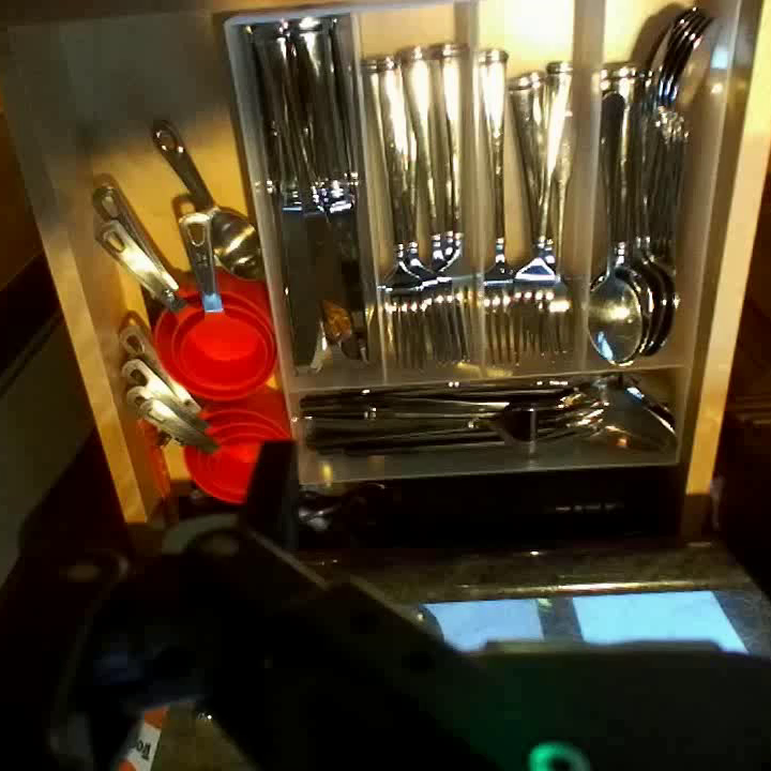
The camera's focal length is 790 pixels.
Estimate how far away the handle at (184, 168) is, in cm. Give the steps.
Real size ~ 6.4 cm
Opposite edges: (155, 121), (209, 207)
Size in pixels = sqrt((209 - 155)**2 + (207 - 121)**2) = 102 px
Depth = focal length * real size / size in pixels = 790 * 6.4 / 102 = 49.6 cm
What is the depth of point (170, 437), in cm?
60.4
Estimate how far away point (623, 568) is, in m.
0.52
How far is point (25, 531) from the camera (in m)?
0.63
